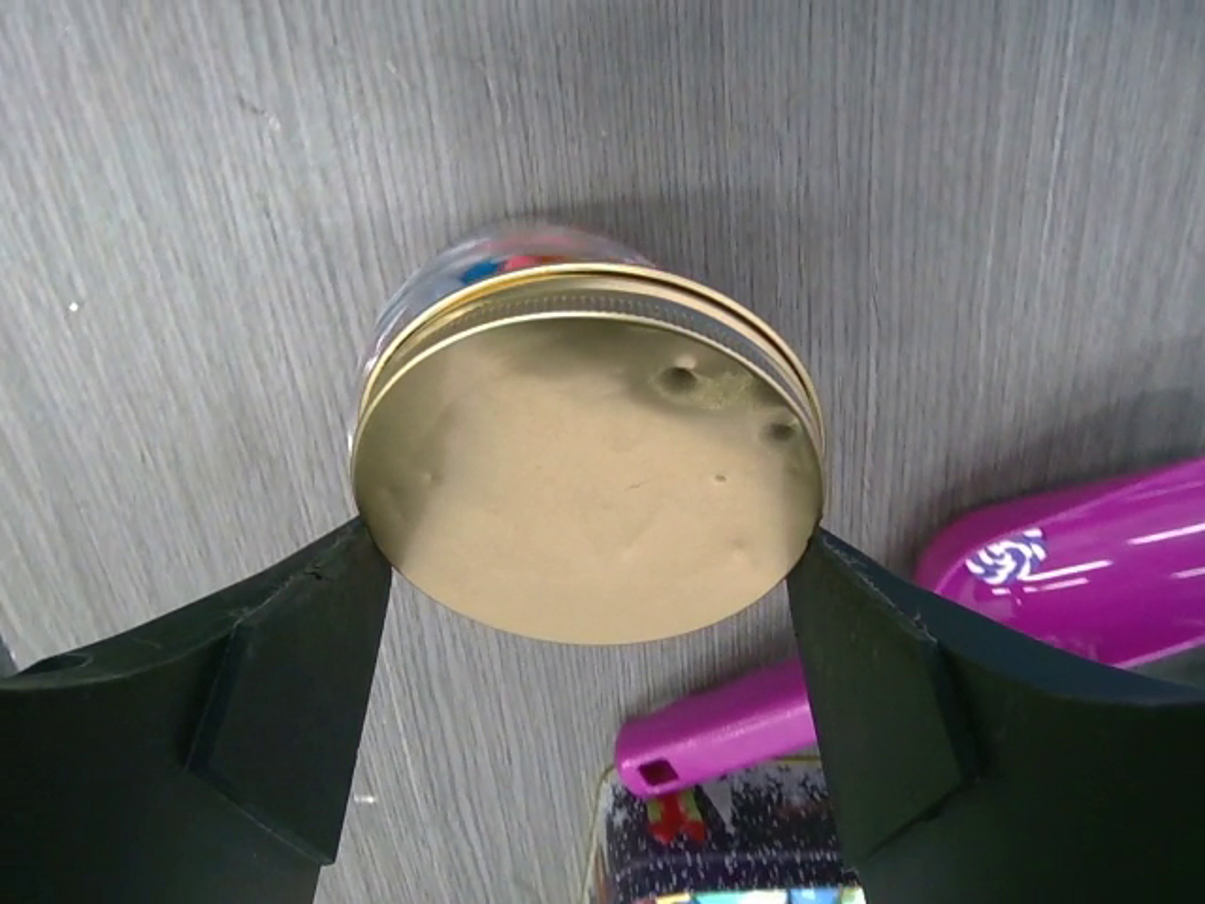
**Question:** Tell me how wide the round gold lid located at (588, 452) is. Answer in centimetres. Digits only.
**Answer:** 7.7

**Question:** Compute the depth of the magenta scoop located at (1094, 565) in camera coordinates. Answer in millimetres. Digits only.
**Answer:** 236

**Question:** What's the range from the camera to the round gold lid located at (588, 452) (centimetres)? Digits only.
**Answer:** 12.0

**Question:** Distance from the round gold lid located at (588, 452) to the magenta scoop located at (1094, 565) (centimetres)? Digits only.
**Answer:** 20.2

